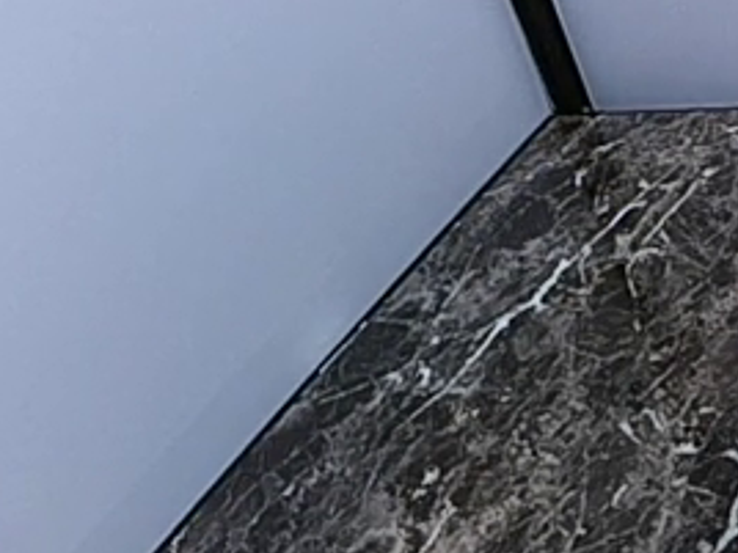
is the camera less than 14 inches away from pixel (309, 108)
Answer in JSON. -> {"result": false}
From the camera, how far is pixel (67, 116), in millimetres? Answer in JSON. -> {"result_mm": 630}
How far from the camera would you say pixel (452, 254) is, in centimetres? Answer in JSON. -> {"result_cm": 80.4}
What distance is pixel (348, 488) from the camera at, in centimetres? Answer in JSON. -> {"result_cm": 61.5}
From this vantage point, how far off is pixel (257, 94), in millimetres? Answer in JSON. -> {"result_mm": 738}
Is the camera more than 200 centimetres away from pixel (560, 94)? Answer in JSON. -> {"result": false}
